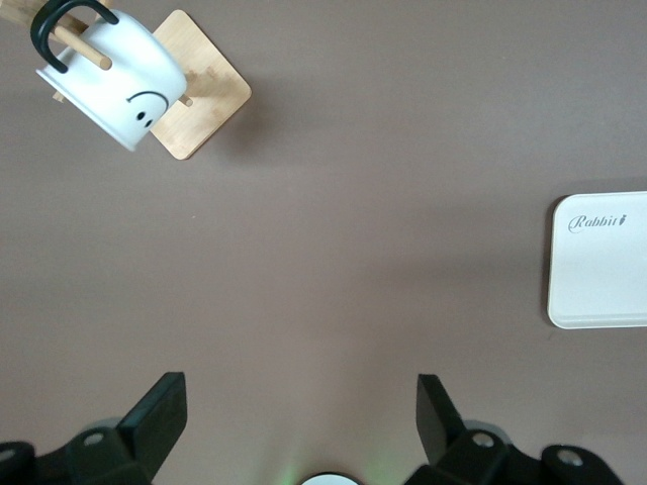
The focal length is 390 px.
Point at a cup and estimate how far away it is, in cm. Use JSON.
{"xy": [124, 98], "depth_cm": 32.9}
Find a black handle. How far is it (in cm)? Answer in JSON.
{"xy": [45, 27], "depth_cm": 28.9}
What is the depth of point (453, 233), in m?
0.626
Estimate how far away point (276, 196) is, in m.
0.625
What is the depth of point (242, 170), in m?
0.619
